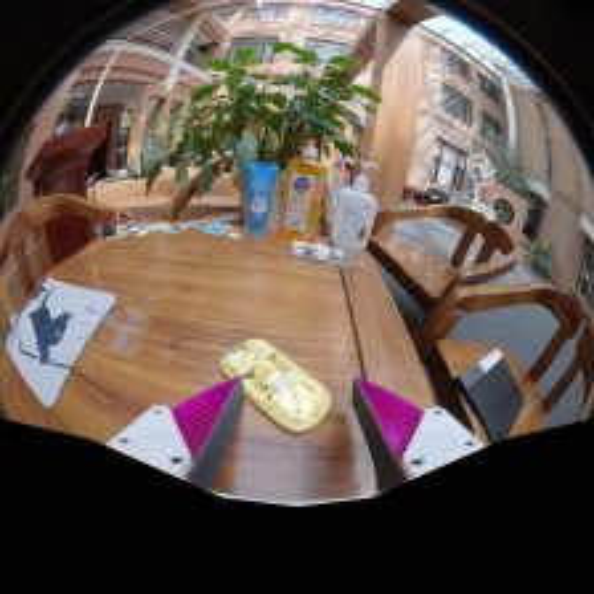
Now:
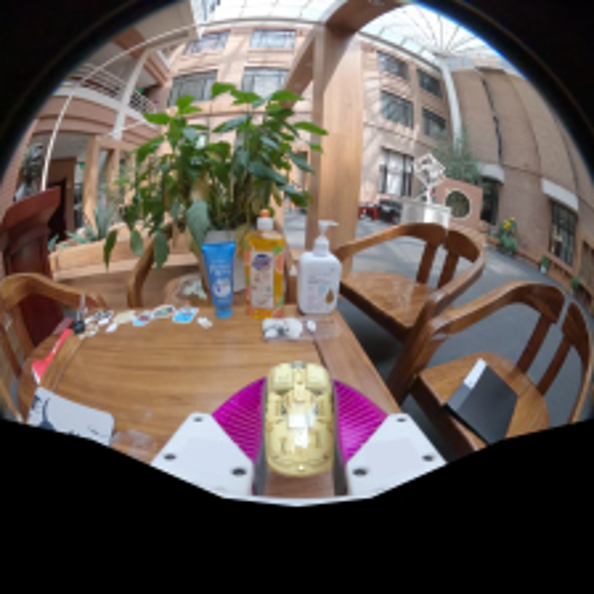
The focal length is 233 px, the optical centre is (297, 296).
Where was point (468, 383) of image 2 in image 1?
[482, 365]
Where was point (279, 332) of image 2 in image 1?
[306, 251]
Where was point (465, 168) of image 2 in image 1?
[515, 178]
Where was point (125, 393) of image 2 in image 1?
[138, 280]
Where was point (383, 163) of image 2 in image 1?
[437, 152]
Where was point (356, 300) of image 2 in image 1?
[388, 264]
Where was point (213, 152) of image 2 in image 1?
[269, 100]
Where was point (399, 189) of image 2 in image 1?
[449, 182]
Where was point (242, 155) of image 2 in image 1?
[297, 104]
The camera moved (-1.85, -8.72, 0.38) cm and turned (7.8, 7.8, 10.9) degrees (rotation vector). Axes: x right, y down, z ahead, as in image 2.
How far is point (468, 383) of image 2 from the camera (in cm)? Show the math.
Same point in image 1: (482, 365)
Lens distortion: too large to triangulate
Depth by eye ≈ 48.4 cm
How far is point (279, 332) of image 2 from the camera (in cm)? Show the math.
Same point in image 1: (306, 251)
Lens distortion: small
With the camera's turn undone = (306, 251) rotated by (-7.8, -7.8, -10.9) degrees = (269, 285)
Disparity in y = 285 - 332 = -47 px
Pixels from centre = 285 - 296 = -11 px
Depth = (focal length * move down - pixels from centre * move ahead) / disparity = (233 * (-8.72) - (-11) * 0.38) / (-47) = (-2031.76 - (-4.18)) / (-47) = -2027.58 / (-47) = 43.1 cm
